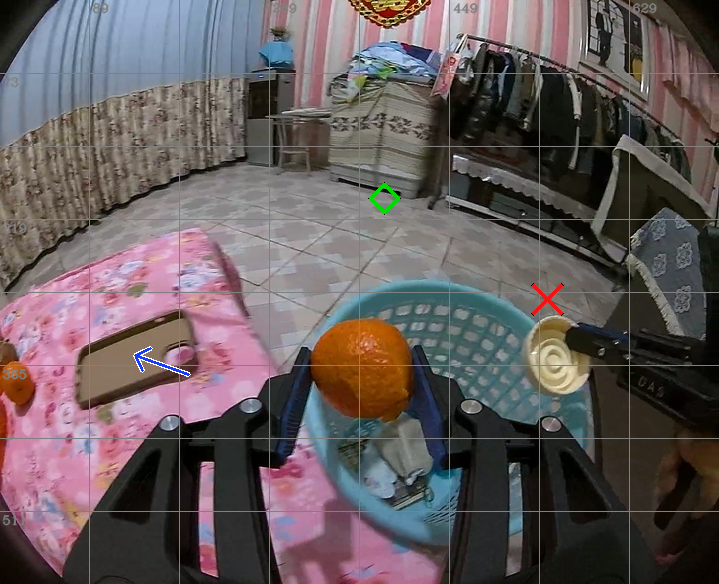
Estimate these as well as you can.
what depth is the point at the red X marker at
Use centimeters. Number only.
116.7

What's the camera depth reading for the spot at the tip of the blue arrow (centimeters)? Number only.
19.3

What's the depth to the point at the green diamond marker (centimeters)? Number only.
194.5

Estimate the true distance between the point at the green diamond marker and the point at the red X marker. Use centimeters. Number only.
129.3

